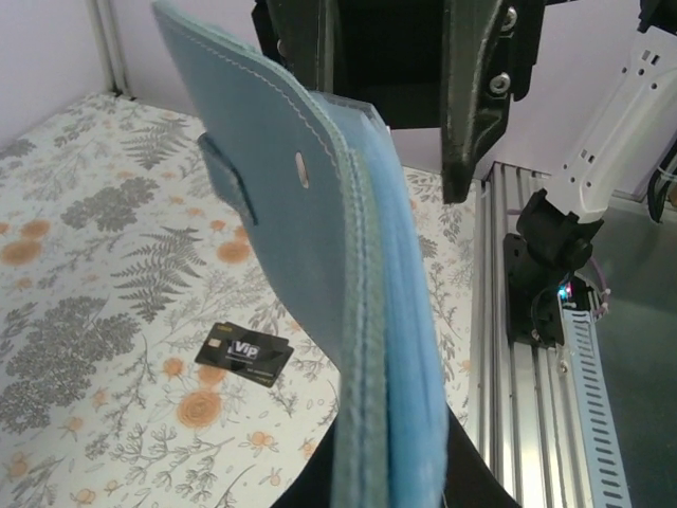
The depth of the black card seen at 239,349 is 0.49 m.
The object referred to as the black card seen at 239,349 is roughly 0.09 m long.
The span of the black card seen at 239,349 from edge to edge is 0.05 m.
